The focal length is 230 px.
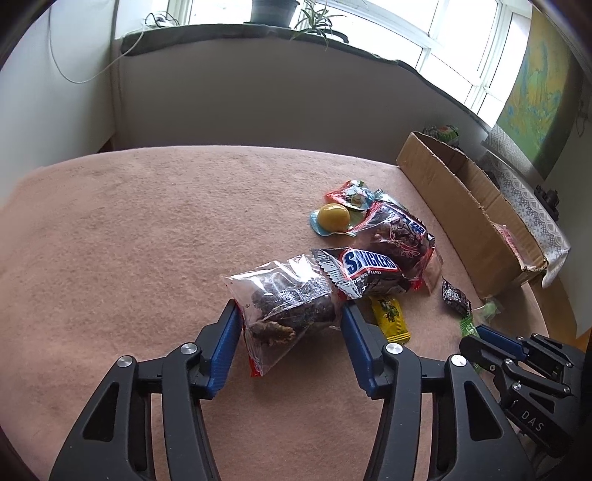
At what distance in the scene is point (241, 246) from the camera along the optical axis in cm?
16.2

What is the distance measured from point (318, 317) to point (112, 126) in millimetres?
784

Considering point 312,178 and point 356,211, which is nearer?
point 356,211

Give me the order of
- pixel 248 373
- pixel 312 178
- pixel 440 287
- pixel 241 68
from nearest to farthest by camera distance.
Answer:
pixel 248 373 < pixel 440 287 < pixel 312 178 < pixel 241 68

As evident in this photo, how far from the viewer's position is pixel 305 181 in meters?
0.230

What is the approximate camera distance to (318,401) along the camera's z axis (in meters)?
0.103

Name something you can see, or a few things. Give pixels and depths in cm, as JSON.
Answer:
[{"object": "yellow jelly cup", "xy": [333, 217], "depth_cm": 18.2}, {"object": "pink tablecloth", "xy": [130, 229], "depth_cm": 14.8}]

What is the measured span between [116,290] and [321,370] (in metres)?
0.139

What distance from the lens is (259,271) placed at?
0.113 m

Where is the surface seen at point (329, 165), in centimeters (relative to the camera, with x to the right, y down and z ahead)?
(4.7, -9.9, 26.5)

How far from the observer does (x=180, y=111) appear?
1.726ft

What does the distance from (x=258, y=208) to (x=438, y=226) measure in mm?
215

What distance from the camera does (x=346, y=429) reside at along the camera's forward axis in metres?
0.093

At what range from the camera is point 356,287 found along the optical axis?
0.376ft

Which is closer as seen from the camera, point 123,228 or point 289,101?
point 123,228

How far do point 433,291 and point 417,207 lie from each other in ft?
0.410

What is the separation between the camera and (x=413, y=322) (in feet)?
0.483

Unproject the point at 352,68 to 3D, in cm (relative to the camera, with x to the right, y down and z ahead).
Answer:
(18.4, -53.5, 51.4)
